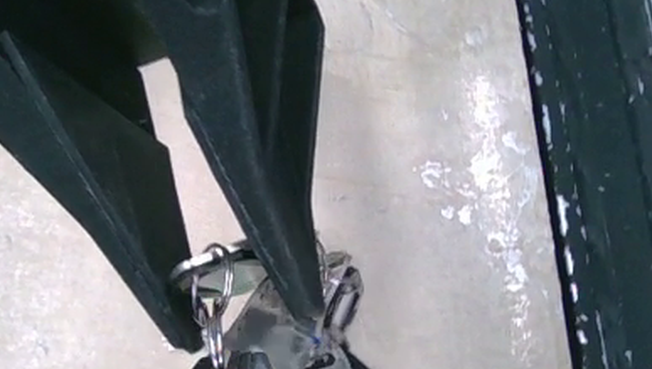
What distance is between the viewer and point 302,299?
160 millimetres

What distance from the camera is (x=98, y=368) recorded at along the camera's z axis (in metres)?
0.316

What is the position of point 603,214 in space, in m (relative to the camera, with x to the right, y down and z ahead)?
(0.127, 0.015, 0.343)

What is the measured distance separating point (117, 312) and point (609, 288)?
0.224 meters

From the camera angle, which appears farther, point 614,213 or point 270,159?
point 614,213

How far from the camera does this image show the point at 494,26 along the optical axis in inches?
14.90

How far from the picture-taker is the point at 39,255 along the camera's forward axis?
0.333 meters

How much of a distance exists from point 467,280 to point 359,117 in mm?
94

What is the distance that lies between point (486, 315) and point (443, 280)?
24 millimetres

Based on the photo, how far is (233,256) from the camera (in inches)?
6.37

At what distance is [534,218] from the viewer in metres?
0.345

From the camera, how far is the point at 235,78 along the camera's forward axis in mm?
136

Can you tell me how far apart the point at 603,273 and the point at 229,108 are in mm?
248

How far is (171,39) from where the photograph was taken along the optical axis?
0.432ft

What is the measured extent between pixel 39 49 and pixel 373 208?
0.220 m

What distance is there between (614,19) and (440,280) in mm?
159

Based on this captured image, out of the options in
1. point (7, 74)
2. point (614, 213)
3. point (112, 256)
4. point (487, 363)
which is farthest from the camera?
point (614, 213)

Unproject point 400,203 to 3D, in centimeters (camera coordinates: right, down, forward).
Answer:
(3.4, 0.9, 34.6)

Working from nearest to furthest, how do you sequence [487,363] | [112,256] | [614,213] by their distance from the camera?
[112,256]
[487,363]
[614,213]

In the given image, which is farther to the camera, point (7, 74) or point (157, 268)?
point (157, 268)

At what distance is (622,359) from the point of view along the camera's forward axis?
1.054 ft

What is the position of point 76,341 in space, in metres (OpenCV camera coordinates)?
(-0.115, 0.072, 0.320)

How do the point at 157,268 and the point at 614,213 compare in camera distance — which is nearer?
the point at 157,268
